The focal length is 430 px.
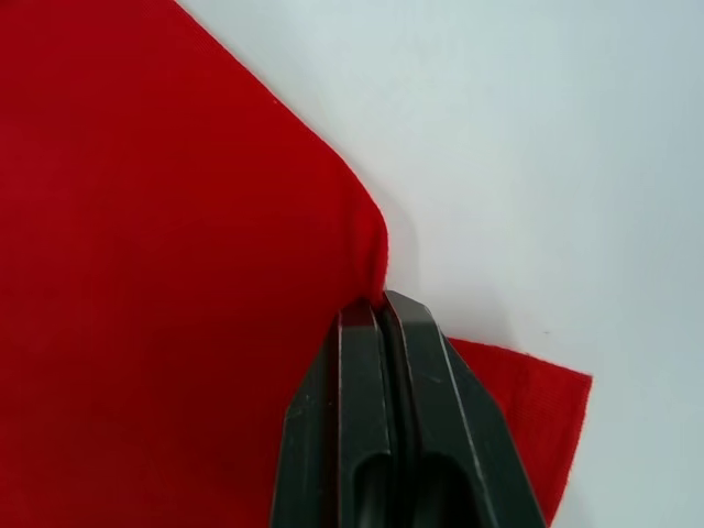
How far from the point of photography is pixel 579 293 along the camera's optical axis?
0.099 m

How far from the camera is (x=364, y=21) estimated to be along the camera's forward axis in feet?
0.353

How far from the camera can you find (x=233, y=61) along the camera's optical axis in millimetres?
107

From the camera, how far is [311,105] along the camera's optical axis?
0.344ft

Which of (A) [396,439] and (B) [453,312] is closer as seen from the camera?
(A) [396,439]

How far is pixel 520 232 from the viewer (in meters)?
0.101

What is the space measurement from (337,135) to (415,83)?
0.078 feet

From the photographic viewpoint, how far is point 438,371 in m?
0.065

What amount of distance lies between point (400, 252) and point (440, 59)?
49mm

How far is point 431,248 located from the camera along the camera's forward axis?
101 mm

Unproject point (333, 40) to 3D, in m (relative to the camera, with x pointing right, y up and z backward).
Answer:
(-0.005, 0.055, -0.107)

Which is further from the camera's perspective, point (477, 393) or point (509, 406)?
point (509, 406)

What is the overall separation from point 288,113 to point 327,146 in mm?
13

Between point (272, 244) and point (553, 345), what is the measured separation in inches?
2.67

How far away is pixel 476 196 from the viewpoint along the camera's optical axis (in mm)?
102

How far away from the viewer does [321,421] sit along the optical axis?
0.197 ft

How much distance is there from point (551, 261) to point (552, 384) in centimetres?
2.8

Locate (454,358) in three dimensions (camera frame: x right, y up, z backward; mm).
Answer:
(16, -15, -68)

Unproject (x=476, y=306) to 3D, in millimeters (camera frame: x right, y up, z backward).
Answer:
(29, -10, -99)

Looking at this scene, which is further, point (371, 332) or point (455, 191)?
point (455, 191)

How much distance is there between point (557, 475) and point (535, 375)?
0.065 ft
